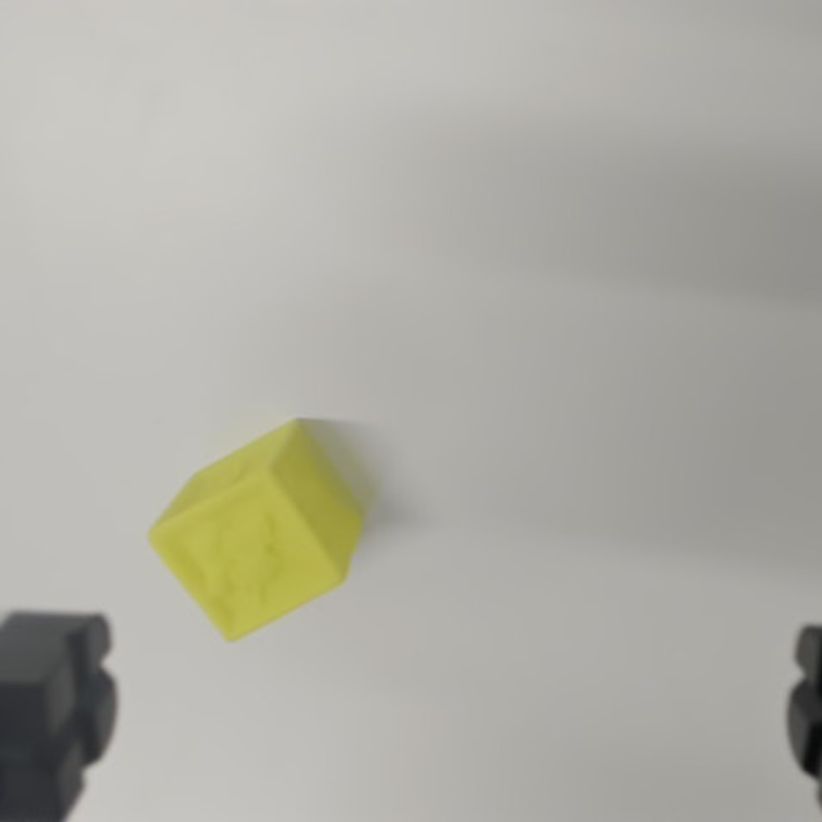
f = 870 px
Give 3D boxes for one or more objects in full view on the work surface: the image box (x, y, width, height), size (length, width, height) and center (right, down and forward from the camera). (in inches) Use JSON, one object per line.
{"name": "yellow cube", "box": [149, 420, 214, 220], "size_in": [2.3, 2.2, 2.1], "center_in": [-2.3, 1.7, 13.8]}

